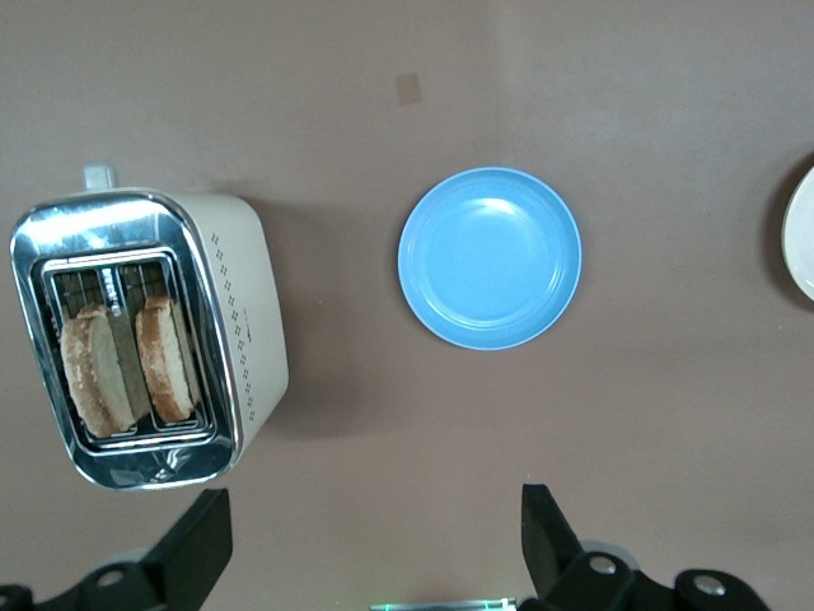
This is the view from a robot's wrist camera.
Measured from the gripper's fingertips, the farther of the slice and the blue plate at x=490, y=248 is the blue plate.
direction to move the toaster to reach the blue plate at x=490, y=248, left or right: right
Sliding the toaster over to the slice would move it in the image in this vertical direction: down.
